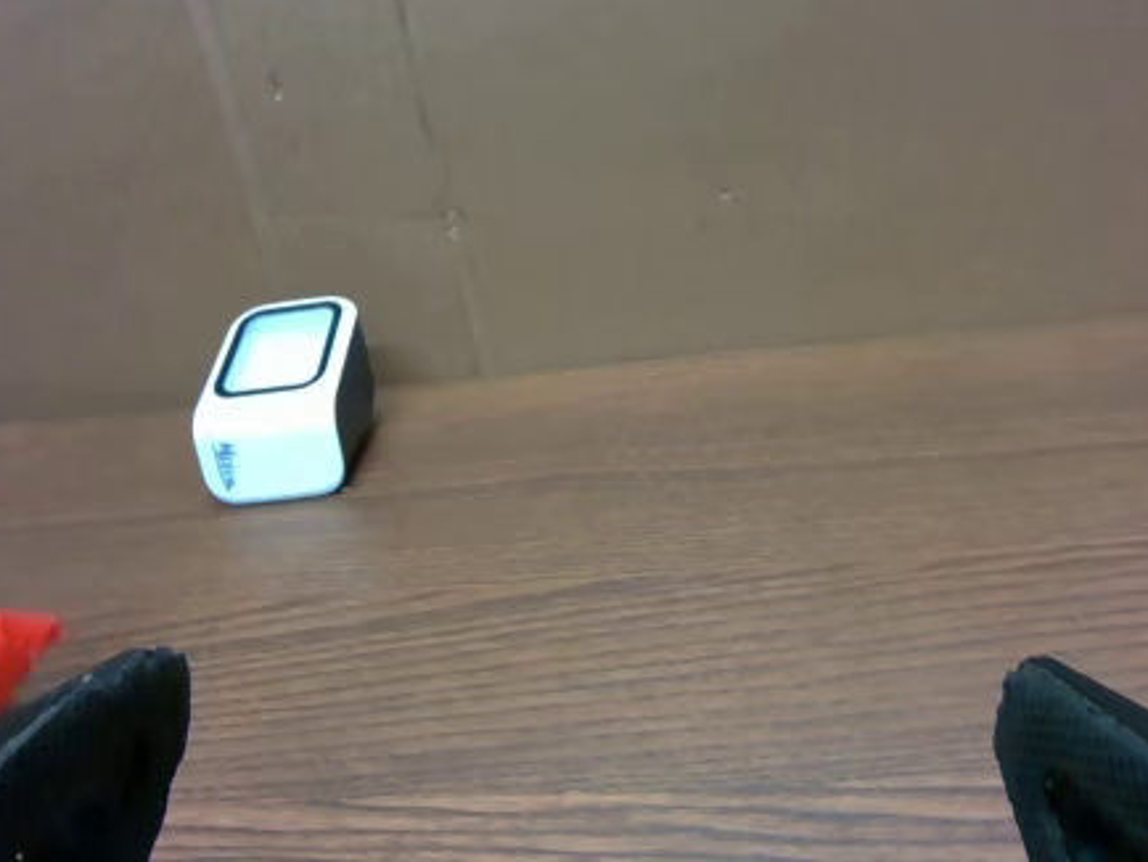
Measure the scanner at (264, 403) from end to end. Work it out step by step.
Real size ≈ 11.5 cm
Opposite edges: (194, 412), (375, 390)
Size in the image = √((375 − 194)² + (412 − 390)²) = 182 px
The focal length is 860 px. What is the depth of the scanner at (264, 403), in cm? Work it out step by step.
Distance = focal length × real size / size in the image = 860 × 11.5 / 182 = 54.3 cm
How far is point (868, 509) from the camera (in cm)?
43.1
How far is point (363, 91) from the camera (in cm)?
57.7
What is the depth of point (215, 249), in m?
0.64
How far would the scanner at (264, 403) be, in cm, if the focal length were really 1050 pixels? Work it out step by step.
Distance = focal length × real size / size in the image = 1050 × 11.5 / 182 = 66.3 cm
